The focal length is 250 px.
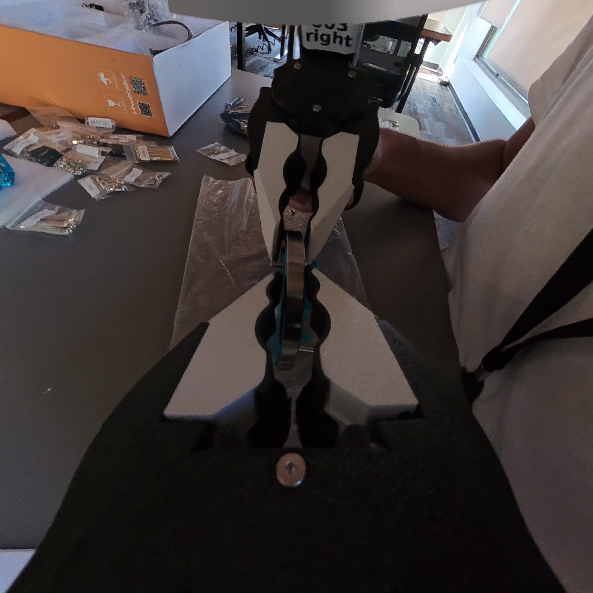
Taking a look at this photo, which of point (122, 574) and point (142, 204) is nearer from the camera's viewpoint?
point (122, 574)

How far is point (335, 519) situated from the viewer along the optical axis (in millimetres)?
43

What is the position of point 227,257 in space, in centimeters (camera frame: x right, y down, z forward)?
(-7.0, -3.9, 25.1)

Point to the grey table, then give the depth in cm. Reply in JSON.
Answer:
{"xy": [96, 304], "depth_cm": 20.1}

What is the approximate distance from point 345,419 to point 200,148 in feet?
1.36

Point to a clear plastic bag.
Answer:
[221,231]

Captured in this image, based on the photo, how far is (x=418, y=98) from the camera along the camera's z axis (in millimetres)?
3363

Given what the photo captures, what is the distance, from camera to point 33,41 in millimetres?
287

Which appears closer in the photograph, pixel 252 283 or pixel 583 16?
pixel 252 283

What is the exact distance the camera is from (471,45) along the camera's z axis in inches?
143.47

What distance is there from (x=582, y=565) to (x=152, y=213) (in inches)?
15.81

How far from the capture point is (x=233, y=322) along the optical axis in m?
0.09

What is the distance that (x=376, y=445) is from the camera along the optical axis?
6.2 cm

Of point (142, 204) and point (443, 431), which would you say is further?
point (142, 204)

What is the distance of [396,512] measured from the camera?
0.145 feet

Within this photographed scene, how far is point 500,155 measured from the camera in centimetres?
31.9

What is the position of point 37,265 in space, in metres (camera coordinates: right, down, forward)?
(-0.222, -0.026, 0.213)

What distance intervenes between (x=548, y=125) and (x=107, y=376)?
40.3cm

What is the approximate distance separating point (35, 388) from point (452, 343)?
1.072 ft
